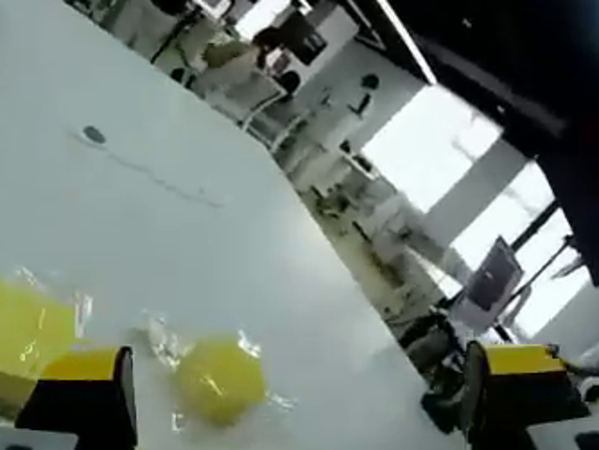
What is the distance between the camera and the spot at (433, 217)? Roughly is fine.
4.99 m
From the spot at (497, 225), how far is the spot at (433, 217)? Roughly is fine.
0.91 m
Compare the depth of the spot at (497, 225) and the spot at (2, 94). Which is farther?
the spot at (497, 225)
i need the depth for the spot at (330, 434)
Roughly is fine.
0.41 m
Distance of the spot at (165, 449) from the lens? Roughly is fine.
0.25 m
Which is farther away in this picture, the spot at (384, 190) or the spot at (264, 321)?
the spot at (384, 190)
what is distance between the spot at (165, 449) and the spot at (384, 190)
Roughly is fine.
4.95 m
